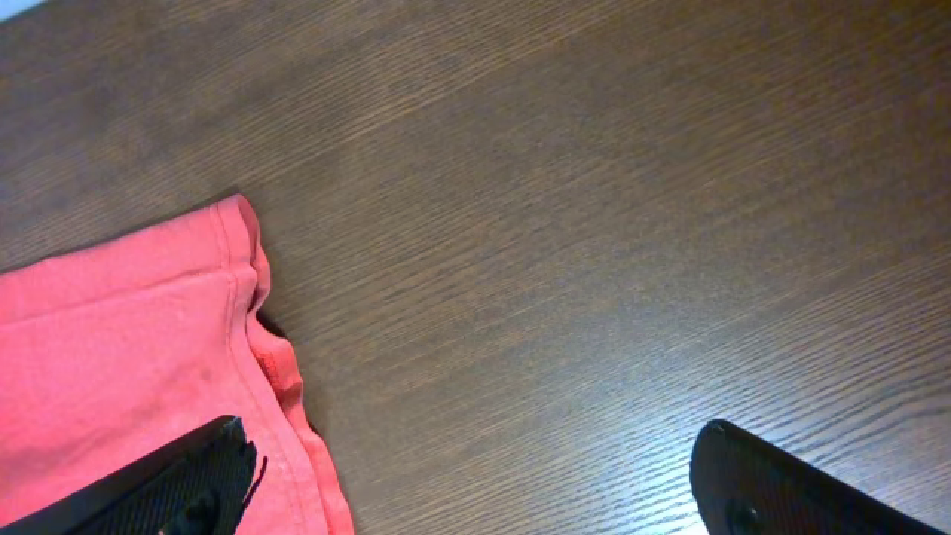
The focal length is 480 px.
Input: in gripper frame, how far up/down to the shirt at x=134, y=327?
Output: 7.0 cm down
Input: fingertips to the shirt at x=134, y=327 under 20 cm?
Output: Nope
